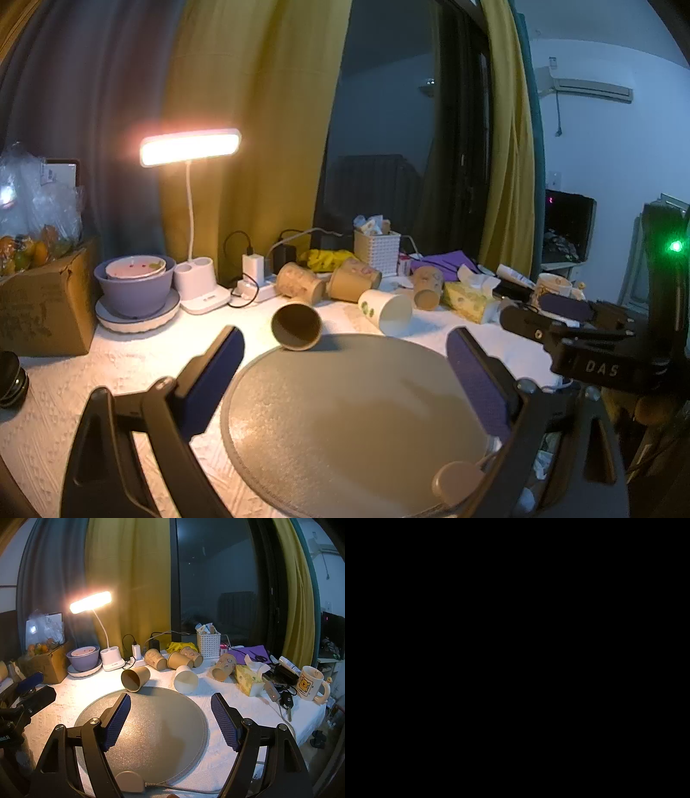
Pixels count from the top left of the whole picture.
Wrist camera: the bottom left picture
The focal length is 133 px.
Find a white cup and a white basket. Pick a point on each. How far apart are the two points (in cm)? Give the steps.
White cup: pixel (185, 680), depth ≈ 38.6 cm
White basket: pixel (208, 645), depth ≈ 57.9 cm
Offset across the image ≈ 17.6 cm
Depth offset = 57.9 - 38.6 = 19.3 cm
Straight-line distance = √(offset across the image² + depth offset²) = √(17.6² + 19.3²) = 26.1 cm
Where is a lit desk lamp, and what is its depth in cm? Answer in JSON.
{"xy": [112, 660], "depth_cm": 54.8}
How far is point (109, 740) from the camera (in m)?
0.07
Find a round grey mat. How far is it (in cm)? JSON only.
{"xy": [151, 729], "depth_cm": 25.7}
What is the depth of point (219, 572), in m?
0.77
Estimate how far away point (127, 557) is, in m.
0.43
